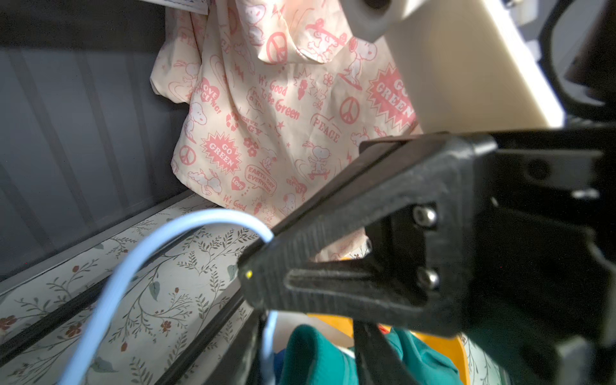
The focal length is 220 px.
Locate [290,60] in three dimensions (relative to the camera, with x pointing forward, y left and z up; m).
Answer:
(0.247, 0.020, 0.142)

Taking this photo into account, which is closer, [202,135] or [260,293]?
[260,293]

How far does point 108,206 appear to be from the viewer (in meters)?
0.40

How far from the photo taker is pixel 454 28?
0.221 feet

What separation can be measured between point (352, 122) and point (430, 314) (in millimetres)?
246

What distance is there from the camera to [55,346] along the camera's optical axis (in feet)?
0.88

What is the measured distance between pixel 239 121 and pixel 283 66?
134 mm

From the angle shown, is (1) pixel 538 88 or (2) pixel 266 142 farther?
(2) pixel 266 142

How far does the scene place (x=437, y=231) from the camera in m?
0.07

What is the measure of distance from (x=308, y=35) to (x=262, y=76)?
4.48 inches

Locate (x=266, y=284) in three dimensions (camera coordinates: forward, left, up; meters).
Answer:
(0.071, 0.014, -0.029)

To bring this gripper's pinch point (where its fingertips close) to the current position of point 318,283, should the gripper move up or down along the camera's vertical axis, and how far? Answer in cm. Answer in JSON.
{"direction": "up", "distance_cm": 2.0}

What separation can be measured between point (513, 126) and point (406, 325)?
7.3 centimetres

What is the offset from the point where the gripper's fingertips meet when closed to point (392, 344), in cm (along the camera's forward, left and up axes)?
(6.9, -6.4, -5.8)

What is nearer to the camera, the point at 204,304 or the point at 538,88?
the point at 538,88

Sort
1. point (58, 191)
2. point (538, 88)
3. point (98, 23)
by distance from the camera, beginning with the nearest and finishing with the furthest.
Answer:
point (538, 88) < point (98, 23) < point (58, 191)

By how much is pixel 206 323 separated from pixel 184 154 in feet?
0.85

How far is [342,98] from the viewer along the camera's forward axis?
0.949 ft

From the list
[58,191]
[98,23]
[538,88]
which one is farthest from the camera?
[58,191]

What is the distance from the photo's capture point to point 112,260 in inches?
14.08

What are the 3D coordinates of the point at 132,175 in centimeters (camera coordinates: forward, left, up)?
(41.3, 33.5, 3.0)

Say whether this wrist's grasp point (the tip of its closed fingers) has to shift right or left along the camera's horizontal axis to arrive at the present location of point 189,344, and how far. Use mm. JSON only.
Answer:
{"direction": "left", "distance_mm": 154}

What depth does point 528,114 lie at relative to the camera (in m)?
0.07

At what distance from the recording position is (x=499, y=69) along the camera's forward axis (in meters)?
0.07

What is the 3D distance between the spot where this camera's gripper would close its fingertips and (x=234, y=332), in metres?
0.30

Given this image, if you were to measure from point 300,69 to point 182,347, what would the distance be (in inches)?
15.71

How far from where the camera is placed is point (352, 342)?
0.26m
